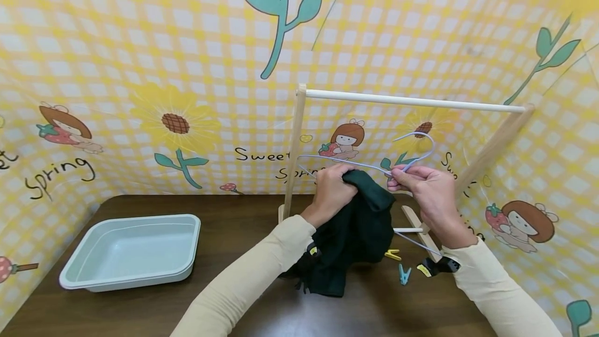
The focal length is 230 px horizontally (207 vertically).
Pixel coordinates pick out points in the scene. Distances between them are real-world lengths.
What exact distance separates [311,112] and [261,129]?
4.76 inches

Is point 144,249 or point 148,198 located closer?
point 144,249

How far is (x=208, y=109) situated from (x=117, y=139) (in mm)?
243

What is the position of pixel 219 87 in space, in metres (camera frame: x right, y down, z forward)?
(-0.170, -0.171, 0.433)

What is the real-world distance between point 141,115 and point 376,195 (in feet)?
1.714

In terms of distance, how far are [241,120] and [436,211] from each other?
0.418 meters

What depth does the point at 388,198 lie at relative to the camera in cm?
43.8

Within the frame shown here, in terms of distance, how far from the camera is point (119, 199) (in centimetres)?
70.2

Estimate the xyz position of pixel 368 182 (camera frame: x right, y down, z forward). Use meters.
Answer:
(0.114, 0.029, 0.436)

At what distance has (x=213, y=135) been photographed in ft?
1.725

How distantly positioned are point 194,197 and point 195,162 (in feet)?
0.663

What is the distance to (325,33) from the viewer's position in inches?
15.79

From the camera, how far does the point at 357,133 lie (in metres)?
0.605

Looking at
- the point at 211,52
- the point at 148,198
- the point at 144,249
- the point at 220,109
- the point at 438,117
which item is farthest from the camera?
the point at 148,198

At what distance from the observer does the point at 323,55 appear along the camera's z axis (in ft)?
1.409

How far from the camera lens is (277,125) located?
1.705 ft

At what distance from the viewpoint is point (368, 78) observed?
497 millimetres

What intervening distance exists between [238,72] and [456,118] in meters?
0.580

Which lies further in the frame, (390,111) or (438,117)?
(438,117)

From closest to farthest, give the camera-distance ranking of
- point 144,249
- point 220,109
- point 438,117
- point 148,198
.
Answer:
point 220,109
point 144,249
point 438,117
point 148,198

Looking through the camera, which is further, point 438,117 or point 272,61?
point 438,117

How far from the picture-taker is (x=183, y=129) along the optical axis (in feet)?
1.678

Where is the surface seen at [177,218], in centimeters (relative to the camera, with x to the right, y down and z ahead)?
(-31.8, 13.3, 54.9)
